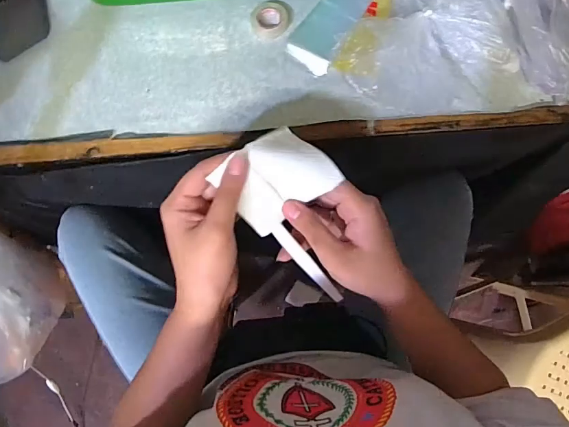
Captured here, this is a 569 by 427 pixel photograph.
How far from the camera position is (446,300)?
60.3cm

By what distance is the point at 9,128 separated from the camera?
41.6 centimetres

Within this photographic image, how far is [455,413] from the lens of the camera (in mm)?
284

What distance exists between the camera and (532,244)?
1.152 m

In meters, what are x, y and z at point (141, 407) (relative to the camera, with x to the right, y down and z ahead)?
(-0.137, 0.185, 0.352)

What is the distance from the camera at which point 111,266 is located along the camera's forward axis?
53.9 cm

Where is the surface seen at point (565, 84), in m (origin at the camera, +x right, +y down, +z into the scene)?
(0.329, -0.142, 0.397)

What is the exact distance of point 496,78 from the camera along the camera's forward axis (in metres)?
0.438

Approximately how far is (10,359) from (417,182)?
2.280 ft

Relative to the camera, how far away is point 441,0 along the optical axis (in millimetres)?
401

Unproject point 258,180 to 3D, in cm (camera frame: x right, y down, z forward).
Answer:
(-2.2, -2.7, 34.2)

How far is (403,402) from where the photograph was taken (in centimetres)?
30.1

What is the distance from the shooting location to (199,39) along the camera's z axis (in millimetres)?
429

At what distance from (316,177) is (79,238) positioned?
1.278ft
